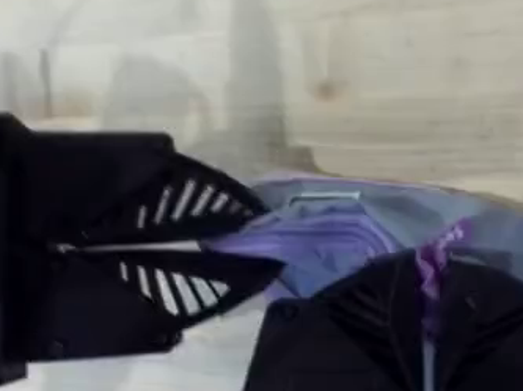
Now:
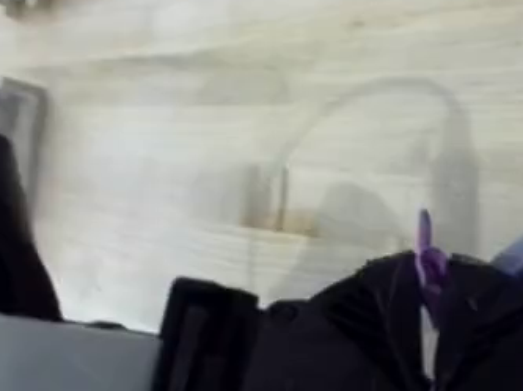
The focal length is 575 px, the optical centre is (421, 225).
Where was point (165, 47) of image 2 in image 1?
out of view
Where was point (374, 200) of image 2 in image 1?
[149, 66]
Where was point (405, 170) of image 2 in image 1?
[177, 30]
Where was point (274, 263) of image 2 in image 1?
hidden
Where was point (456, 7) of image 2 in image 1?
out of view
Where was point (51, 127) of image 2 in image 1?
out of view
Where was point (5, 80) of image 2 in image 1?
out of view
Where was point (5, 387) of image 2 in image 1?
out of view
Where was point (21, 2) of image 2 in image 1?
out of view
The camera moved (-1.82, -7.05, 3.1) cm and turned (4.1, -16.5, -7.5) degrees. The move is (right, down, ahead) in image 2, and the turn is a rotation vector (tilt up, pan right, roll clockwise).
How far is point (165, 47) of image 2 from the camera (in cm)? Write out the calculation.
In image 1: out of view, so can't triangulate
Depth ≈ 51.0 cm
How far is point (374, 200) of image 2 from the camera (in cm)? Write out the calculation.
In image 1: (149, 66)
Lens distortion: small
Corrected for the turn = (149, 66) rotated by (-4.1, 16.5, 7.5) degrees = (352, 100)
Shift in y = 100 − 200 = -100 px
Pixels from centre = 100 − 225 = -125 px
Depth = (focal length × move down − pixels from centre × move ahead) ÷ shift = (575 × (-7.05) − (-125) × 3.1) ÷ (-100) = (-4053.75 − (-387.5)) ÷ (-100) = -3666.25 ÷ (-100) = 36.7 cm
